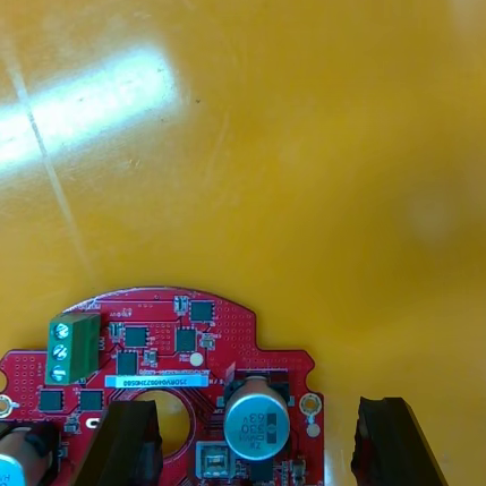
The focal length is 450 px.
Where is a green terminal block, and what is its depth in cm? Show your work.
Pixel: (74, 348)
Endpoints: (71, 384), (74, 314)
Span in the image = sqrt((74 - 71)**2 + (384 - 314)**2) = 70 px
Real span ~ 1.7 cm
Depth = focal length * real span / span in the image = 450 * 1.7 / 70 = 10.9 cm
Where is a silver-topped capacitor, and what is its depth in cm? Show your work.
Pixel: (255, 418)
Endpoints: (257, 376), (257, 460)
Span in the image = 460 - 376 = 84 px
Real span ~ 2.0 cm
Depth = focal length * real span / span in the image = 450 * 2.0 / 84 = 10.7 cm
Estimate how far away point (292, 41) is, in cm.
12.0
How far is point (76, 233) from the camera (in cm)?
12.3
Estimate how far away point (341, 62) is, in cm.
12.1
